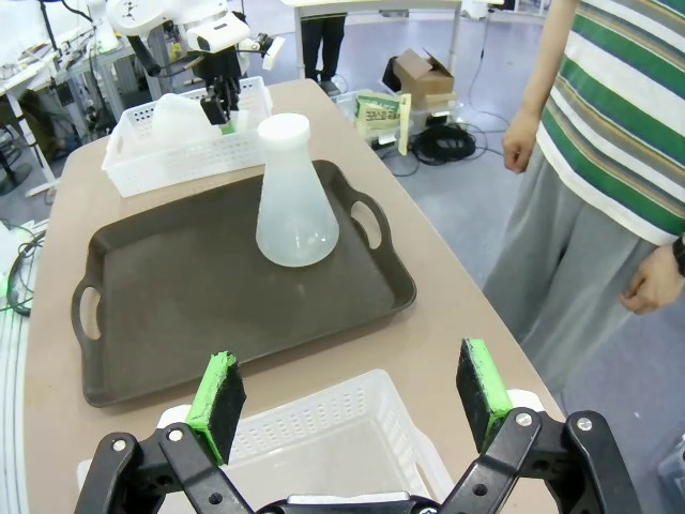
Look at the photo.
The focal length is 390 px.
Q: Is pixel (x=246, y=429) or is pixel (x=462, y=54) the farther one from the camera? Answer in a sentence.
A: I'd go with pixel (x=462, y=54).
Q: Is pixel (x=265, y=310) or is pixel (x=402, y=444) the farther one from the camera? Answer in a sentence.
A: I'd go with pixel (x=265, y=310).
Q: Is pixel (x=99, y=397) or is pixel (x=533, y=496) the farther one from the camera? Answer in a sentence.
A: I'd go with pixel (x=99, y=397).
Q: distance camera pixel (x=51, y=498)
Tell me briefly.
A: Somewhere near 11.0 inches.
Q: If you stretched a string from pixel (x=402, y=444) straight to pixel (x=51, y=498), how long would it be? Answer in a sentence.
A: They're about 15.3 inches apart.
